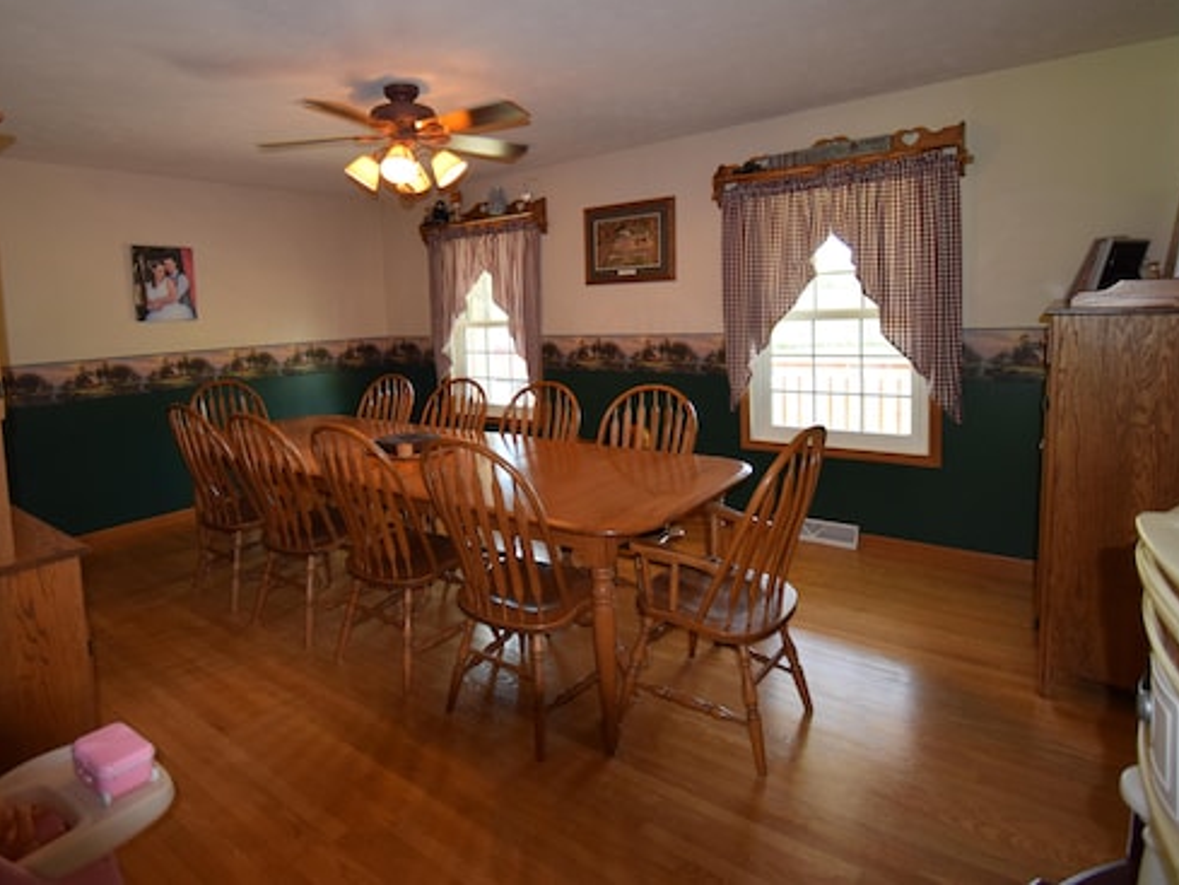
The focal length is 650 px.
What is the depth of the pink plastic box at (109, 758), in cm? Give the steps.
Edges: (79, 778), (151, 742)
Physical span: about 10.8 cm
Apparent span = sqrt((151 - 79)^2 + (778 - 742)^2) = 80 px
Depth = focal length * physical span / apparent span = 650 * 10.8 / 80 = 87.8 cm
